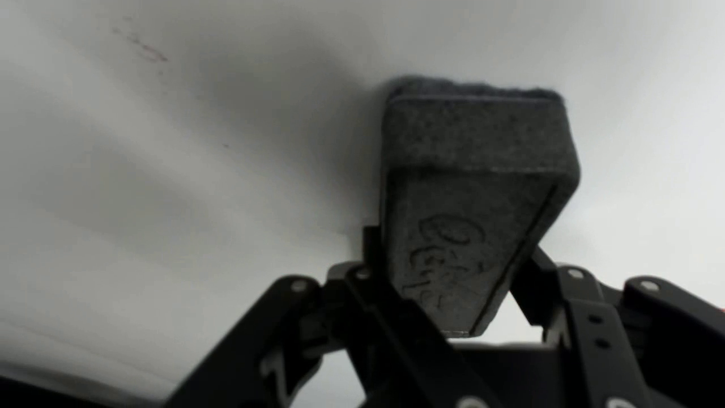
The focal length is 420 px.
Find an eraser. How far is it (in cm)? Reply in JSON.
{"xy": [481, 135], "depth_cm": 10.2}
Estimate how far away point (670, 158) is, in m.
0.13
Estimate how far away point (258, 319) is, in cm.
10.2
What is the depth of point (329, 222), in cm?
17.6
